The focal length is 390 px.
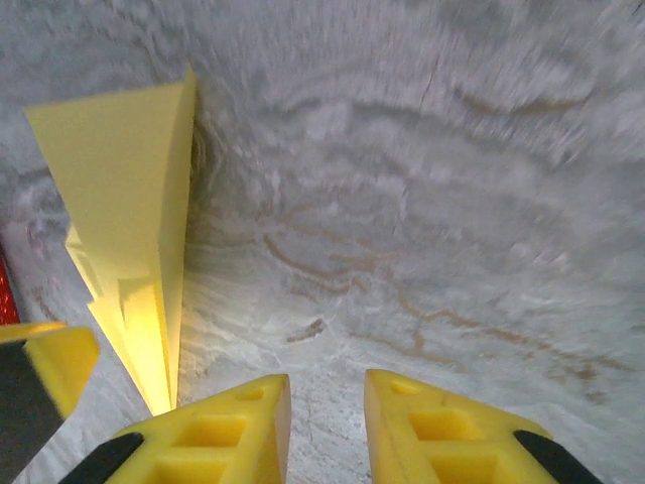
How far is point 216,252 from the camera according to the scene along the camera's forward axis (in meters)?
0.21

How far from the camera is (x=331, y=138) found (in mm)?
167

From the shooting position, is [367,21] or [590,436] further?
[367,21]

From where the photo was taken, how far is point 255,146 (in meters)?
0.19

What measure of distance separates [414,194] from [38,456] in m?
0.43

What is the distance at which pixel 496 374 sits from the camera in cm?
12.8

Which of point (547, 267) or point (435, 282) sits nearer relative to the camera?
point (547, 267)

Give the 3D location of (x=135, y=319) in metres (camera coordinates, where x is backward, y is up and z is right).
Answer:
(-0.203, -0.040, -0.098)

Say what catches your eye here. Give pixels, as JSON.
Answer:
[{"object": "plane", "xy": [130, 203]}]

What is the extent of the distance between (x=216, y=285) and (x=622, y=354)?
17.5cm

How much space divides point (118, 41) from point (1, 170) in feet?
0.87

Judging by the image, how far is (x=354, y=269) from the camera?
161 millimetres

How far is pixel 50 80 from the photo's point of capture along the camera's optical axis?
347 mm

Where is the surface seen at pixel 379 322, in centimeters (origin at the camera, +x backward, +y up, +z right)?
(-15.4, -3.1, 2.2)

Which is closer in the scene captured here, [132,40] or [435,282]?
[435,282]

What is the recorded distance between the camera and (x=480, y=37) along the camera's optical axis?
0.13 meters

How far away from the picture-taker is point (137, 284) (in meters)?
0.20

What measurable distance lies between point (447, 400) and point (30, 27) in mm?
489
